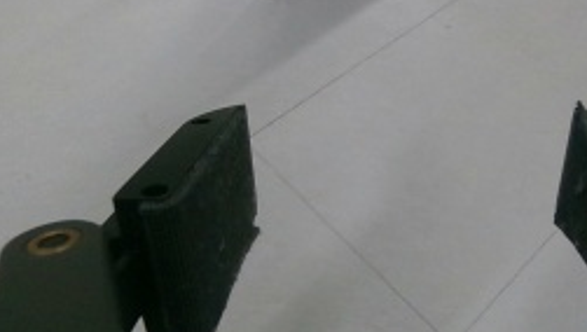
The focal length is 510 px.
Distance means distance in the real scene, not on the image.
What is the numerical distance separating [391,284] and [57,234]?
9.3 cm

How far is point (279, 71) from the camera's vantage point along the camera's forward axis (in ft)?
0.621

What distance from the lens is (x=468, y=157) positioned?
0.167m

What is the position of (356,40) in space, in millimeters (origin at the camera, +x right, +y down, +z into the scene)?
(25, -48, 197)

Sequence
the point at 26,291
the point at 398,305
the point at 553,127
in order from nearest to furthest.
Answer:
the point at 26,291, the point at 398,305, the point at 553,127

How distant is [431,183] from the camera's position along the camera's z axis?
16.2cm

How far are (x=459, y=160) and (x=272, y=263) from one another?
0.071 metres

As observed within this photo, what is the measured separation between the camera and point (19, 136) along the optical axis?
0.581 feet

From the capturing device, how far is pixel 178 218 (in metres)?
0.079

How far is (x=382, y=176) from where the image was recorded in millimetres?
164

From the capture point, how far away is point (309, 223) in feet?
0.513

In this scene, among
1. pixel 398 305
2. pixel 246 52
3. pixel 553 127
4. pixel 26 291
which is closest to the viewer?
pixel 26 291

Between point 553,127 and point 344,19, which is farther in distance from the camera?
point 344,19

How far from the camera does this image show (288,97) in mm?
183

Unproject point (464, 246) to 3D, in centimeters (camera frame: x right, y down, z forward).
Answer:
(5.3, 2.5, 15.0)

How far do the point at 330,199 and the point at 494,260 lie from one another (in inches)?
2.13

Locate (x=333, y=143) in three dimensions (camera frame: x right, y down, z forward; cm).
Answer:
(1.4, -0.7, 17.2)

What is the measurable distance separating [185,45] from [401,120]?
84 mm

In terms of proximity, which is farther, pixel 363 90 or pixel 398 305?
pixel 363 90

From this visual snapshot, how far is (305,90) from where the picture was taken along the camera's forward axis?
185mm

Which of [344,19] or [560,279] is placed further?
[344,19]

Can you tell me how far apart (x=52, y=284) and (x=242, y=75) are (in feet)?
0.418

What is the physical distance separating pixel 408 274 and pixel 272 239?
0.042 m
